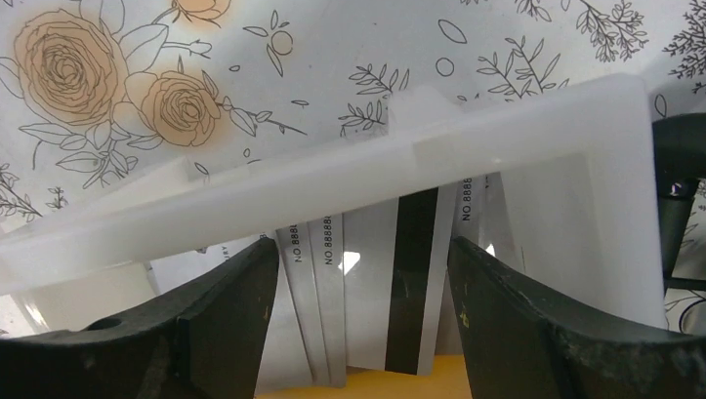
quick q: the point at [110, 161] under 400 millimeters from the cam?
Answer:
Yep.
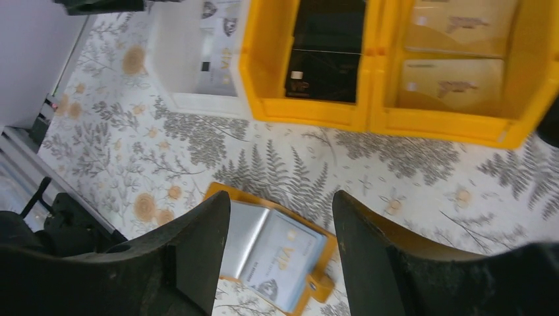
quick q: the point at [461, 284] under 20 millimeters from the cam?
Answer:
Nope.
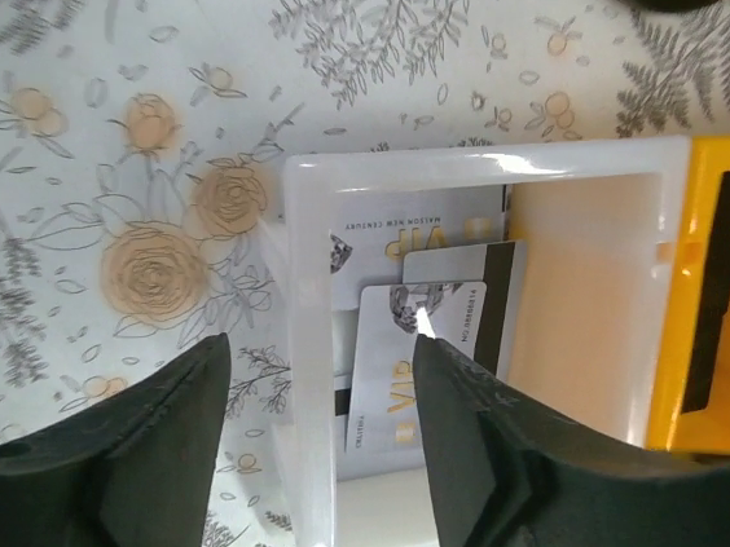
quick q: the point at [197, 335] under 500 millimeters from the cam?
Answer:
Yep.
